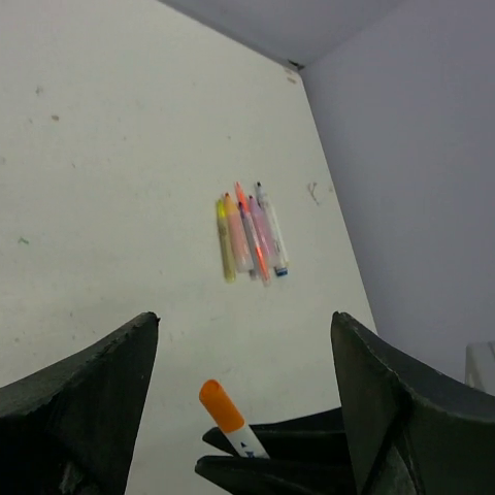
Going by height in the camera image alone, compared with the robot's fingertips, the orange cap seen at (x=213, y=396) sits lower.
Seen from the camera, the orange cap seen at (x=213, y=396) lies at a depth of 19.2cm.
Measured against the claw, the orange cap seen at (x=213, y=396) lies left.
